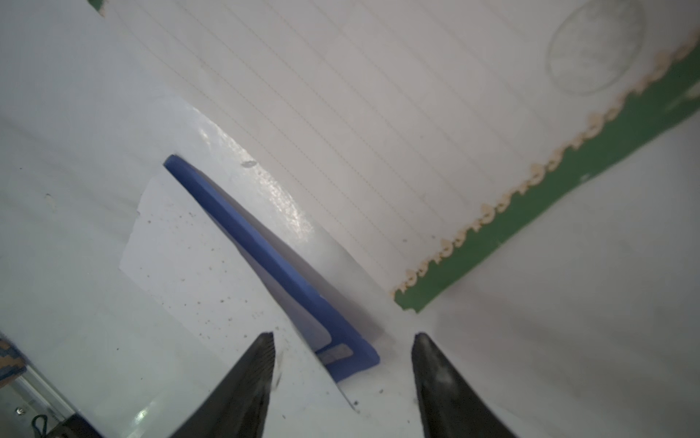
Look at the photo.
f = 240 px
Measured from the fingertips, the white sheet located at 181,273 is 0.098 m away.
